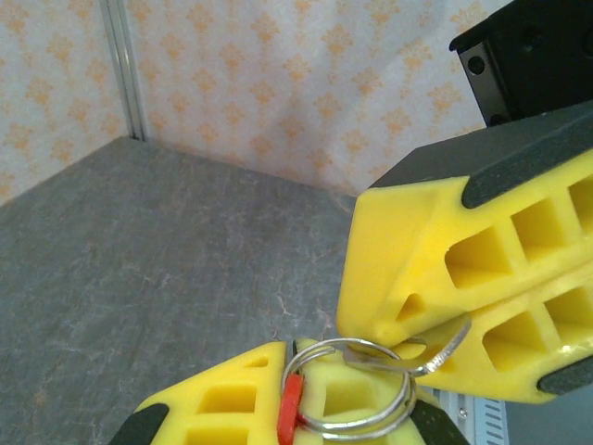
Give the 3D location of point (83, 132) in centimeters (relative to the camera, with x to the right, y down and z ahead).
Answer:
(-46.0, -20.2, 79.8)

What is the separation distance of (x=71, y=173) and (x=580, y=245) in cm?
86.8

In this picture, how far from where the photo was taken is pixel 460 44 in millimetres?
116

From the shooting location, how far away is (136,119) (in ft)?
2.961

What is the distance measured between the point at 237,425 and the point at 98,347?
0.489m

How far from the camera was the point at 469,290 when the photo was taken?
66 millimetres

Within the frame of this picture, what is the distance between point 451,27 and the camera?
0.590m

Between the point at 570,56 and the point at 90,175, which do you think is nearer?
the point at 570,56

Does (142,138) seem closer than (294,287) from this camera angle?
No

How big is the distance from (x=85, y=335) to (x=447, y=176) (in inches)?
20.92

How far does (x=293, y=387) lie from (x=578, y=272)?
0.056 metres

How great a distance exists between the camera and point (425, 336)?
0.070 m

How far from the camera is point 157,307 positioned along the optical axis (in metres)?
0.520

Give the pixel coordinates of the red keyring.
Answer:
[290, 412]

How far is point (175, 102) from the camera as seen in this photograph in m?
0.861

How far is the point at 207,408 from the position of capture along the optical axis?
68 millimetres

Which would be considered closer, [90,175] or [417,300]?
[417,300]

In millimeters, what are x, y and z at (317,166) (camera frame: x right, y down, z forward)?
(57, -129, 828)

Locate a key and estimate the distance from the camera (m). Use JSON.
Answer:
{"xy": [408, 363], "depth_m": 0.066}
